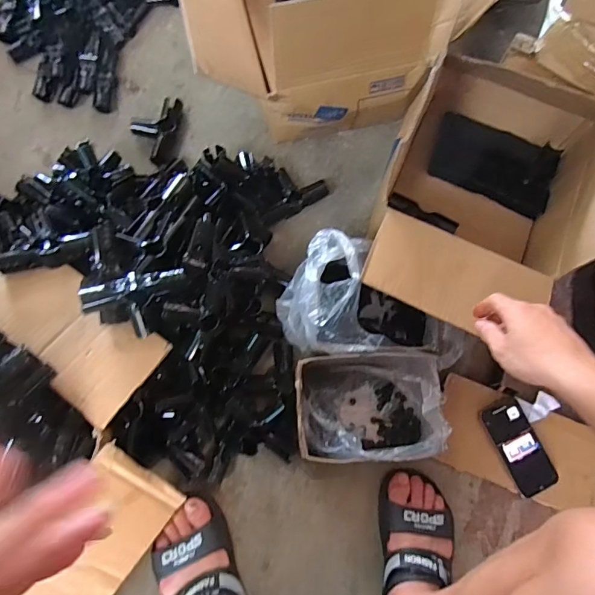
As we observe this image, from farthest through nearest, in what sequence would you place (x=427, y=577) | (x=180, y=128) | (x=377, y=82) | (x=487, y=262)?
(x=180, y=128) > (x=377, y=82) > (x=487, y=262) > (x=427, y=577)

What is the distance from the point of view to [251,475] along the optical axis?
2.231ft

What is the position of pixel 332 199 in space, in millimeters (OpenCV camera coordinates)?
(65, -180, 811)

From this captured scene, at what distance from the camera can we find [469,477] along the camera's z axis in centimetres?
69.8

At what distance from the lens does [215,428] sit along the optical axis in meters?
0.666

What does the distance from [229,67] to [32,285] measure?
0.438 meters

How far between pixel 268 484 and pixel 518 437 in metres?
0.404

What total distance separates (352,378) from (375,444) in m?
0.110

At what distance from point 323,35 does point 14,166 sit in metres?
0.581

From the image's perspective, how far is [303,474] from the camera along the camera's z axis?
2.254ft

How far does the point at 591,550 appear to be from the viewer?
301 mm

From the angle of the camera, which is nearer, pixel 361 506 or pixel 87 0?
pixel 361 506

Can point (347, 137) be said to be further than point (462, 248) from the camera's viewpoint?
Yes

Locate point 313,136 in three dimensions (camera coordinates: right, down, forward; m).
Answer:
(0.030, -0.306, 0.843)

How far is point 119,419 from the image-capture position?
0.588 m

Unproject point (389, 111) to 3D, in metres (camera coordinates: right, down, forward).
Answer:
(0.172, -0.347, 0.828)

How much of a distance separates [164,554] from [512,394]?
58.0cm

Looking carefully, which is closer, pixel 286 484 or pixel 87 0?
pixel 286 484

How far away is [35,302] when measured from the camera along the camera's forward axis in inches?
23.85

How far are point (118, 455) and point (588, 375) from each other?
534 millimetres

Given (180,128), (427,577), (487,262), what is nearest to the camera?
(427,577)

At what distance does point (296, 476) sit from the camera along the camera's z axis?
0.686 m

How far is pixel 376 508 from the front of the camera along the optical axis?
69.1 cm
